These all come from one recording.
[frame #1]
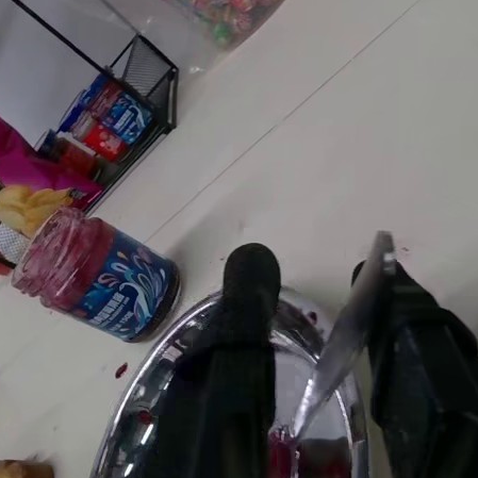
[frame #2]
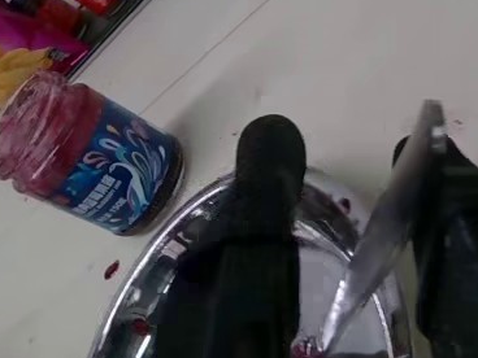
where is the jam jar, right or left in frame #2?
left
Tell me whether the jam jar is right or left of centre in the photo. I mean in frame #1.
left
